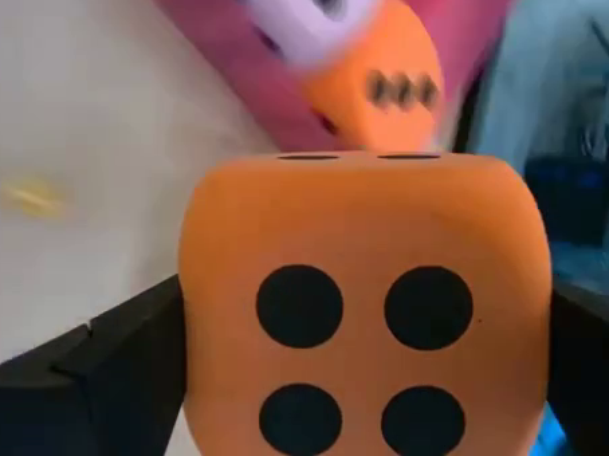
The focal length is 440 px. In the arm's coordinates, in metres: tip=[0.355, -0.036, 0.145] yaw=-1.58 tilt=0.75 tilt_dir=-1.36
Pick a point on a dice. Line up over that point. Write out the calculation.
Dice: at (313, 8)
Where the gripper would land: (363, 289)
Error right in the picture ≈ 0.052 m (measured parallel to the ground, though from here the point appears left of the landing spot)
Error up in the picture ≈ 0.087 m
Picture right, in the arm's axes = (cos(yaw), sin(yaw)) = (cos(-1.58), sin(-1.58)) = (-0.009, -1.000)
Picture up, in the arm's axes = (-sin(yaw), cos(yaw)) = (1.000, -0.009)
Move = error right × picture right + error up × picture up = 0.052 × (-0.009, -1.000) + 0.087 × (1.000, -0.009) = (0.087, -0.053) m
New position = tip + move = (0.355, -0.036) + (0.087, -0.053) = (0.442, -0.089) m
Distance to move = √(0.087² + (-0.053)²) = 0.102 m
Lined up already (within 0.02 m)? 0.102 ≥ 0.02, so no
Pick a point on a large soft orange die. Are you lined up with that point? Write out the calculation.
Large soft orange die: at (366, 259)
Where the gripper would land: (363, 289)
Error right in the picture ≈ -0.018 m
Error up in the picture ≈ 0.016 m
Picture right, in the arm's axes = (cos(yaw), sin(yaw)) = (cos(-1.58), sin(-1.58)) = (-0.009, -1.000)
Picture up, in the arm's axes = (-sin(yaw), cos(yaw)) = (1.000, -0.009)
Move = error right × picture right + error up × picture up = -0.018 × (-0.009, -1.000) + 0.016 × (1.000, -0.009) = (0.016, 0.018) m
New position = tip + move = (0.355, -0.036) + (0.016, 0.018) = (0.371, -0.018) m
Distance to move = √(0.016² + 0.018²) = 0.024 m
Lined up (within 0.02 m)? 0.024 ≥ 0.02, so no
